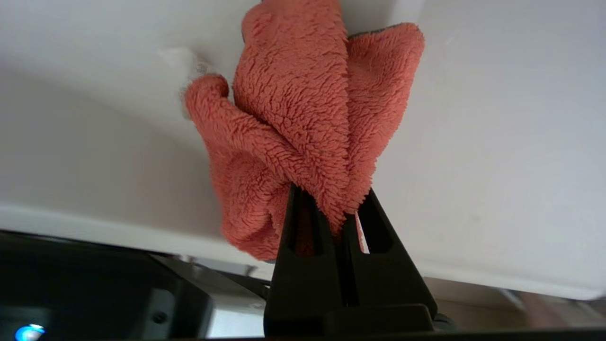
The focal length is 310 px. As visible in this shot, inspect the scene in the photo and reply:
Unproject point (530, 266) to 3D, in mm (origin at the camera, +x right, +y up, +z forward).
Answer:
(226, -95, 302)

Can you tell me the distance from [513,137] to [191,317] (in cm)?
29.9

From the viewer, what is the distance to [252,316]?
0.251 metres

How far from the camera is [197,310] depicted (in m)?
0.240

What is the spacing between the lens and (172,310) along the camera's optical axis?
240 millimetres

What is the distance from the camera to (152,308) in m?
0.237

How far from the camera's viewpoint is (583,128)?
0.838 ft

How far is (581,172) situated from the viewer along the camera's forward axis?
0.890 ft

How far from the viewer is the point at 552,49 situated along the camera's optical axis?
8.97 inches

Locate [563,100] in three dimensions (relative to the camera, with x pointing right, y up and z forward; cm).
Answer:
(21.0, 5.8, 24.4)

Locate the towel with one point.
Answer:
[303, 123]

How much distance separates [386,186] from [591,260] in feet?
0.834

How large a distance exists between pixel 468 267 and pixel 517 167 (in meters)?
0.101

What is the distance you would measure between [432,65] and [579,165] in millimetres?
176

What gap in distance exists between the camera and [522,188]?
0.878 feet
